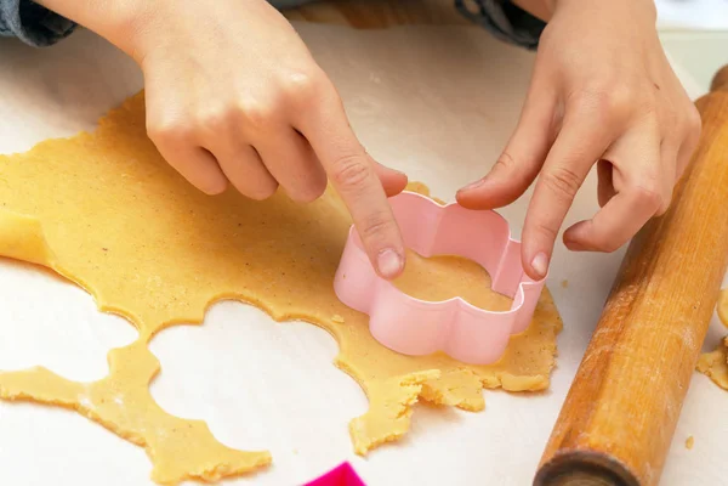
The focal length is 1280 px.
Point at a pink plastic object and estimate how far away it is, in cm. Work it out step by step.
Location: (450, 314)
Endpoints: (336, 272), (538, 297)
Span in the image = sqrt((538 - 336)^2 + (297 - 272)^2) = 204 px
True span: about 7.3 cm
Depth = focal length * true span / span in the image = 1280 * 7.3 / 204 = 45.8 cm
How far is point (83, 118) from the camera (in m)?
0.521
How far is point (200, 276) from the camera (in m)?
0.458
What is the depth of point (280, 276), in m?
0.469
